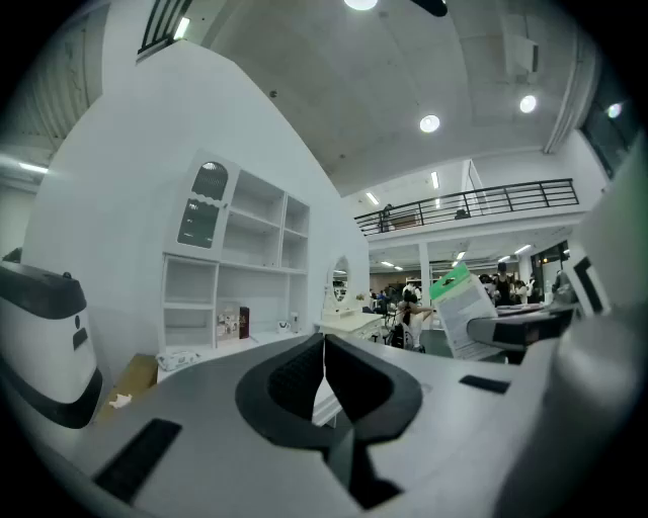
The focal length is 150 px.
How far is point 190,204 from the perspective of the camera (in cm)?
65.1

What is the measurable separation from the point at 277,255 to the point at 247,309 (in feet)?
1.51

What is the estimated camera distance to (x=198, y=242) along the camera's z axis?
2.244ft

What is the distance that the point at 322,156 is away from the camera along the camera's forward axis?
192.96 inches

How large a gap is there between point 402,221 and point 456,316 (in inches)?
205.00

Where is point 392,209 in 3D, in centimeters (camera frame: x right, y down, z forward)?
(239.3, -167.4, 485.4)

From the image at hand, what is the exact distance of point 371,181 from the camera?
525.5 centimetres

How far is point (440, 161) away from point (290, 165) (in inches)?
209.17

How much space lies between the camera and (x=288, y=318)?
4.544ft

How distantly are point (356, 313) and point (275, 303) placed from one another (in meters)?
1.33

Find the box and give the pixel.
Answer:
(466, 309)

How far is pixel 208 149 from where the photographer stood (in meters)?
0.84

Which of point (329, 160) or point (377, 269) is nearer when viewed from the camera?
point (329, 160)

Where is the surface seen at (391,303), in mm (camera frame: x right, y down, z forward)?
(2851, 1855, 5900)

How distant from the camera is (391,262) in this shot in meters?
6.32

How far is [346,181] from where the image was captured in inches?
225.12

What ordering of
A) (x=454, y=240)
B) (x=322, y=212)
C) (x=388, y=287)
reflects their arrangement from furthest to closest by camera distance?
(x=388, y=287) > (x=454, y=240) > (x=322, y=212)
